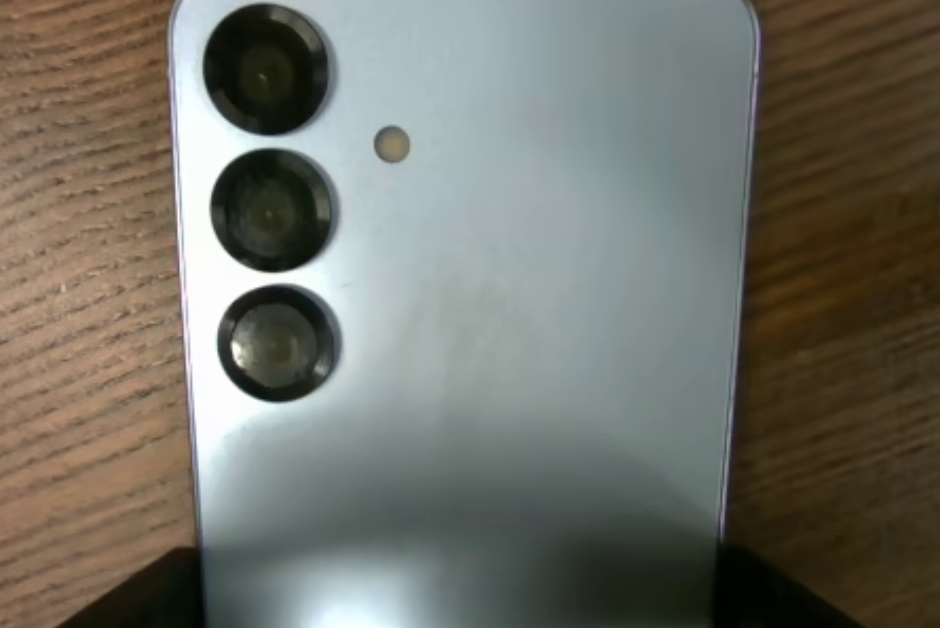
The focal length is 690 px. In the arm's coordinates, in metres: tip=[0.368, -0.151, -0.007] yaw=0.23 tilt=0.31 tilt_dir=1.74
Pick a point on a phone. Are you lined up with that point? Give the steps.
Phone: at (463, 132)
Going straight down, the gripper lands at: (455, 584)
Gap right in the image ≈ 0.001 m
Gap up in the image ≈ 0.060 m
Image right, in the arm's axes = (cos(yaw), sin(yaw)) = (cos(0.23), sin(0.23)) = (0.974, 0.228)
Image up, in the arm's axes = (-sin(yaw), cos(yaw)) = (-0.228, 0.974)
Move = gap right × image right + gap up × image up = 0.001 × (0.974, 0.228) + 0.060 × (-0.228, 0.974) = (-0.013, 0.059) m
Target = tip + move = (0.368, -0.151) + (-0.013, 0.059) = (0.355, -0.092) m
Distance to move = √((-0.013)² + 0.059²) = 0.060 m
Lined up (within 0.02 m)? 0.060 ≥ 0.02, so no
